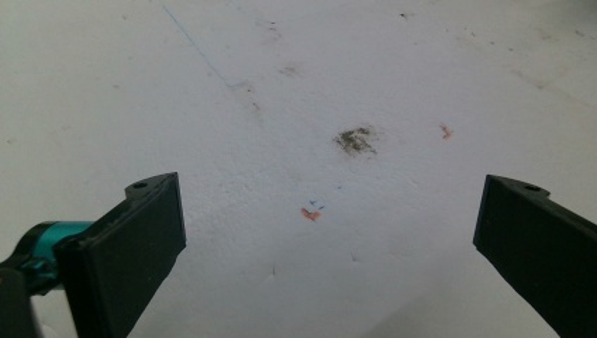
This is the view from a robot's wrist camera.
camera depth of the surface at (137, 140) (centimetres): 17.1
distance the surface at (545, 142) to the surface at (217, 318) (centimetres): 20.2
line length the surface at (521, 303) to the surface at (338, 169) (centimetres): 9.8
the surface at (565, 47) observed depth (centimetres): 24.2
